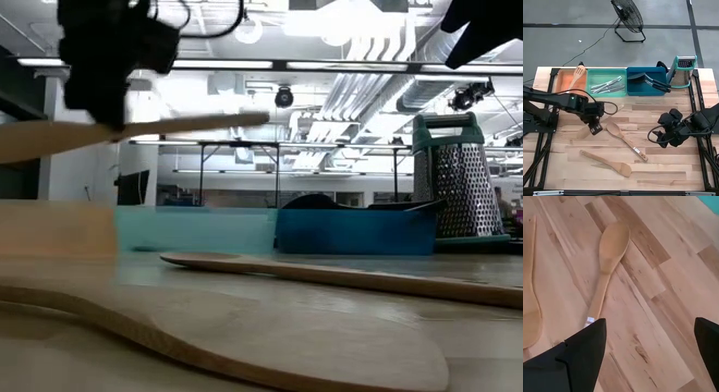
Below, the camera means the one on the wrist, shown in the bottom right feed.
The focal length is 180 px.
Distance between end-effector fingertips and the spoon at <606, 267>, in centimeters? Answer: 25.1 cm
